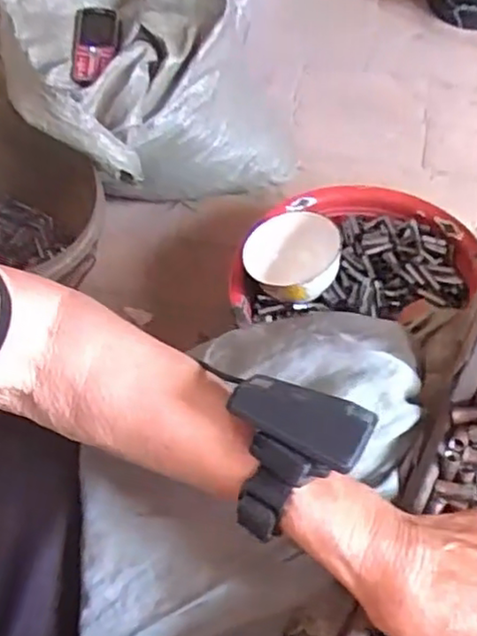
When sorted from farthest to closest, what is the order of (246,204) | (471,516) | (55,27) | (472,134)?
(472,134)
(246,204)
(55,27)
(471,516)

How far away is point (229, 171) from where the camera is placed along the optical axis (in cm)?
106.7

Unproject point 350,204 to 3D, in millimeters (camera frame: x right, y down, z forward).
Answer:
(165, -163, 1002)

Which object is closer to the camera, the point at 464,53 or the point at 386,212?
the point at 386,212

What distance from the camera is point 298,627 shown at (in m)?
0.455

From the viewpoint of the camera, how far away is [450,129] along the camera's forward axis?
4.086 ft

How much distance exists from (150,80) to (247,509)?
2.204 feet

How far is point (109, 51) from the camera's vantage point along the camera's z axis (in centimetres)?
89.0

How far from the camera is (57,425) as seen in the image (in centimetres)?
39.0

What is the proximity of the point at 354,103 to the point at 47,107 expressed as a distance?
702 mm

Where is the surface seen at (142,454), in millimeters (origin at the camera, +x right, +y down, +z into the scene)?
(-53, 76, 372)

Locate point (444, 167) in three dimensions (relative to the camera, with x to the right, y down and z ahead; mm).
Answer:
(357, -256, 1184)

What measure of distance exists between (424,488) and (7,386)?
9.95 inches

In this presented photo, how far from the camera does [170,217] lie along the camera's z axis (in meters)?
1.109

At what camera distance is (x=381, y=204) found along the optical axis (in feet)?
3.266

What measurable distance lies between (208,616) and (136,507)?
83mm

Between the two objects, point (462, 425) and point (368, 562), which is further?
point (462, 425)

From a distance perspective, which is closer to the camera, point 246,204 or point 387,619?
point 387,619

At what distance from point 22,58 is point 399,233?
0.531 metres

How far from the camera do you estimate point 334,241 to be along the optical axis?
86.8 centimetres

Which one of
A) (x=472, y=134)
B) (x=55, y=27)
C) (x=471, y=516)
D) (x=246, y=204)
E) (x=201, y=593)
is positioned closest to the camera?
(x=471, y=516)

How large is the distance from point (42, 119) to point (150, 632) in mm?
614

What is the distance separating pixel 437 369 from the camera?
1.797ft
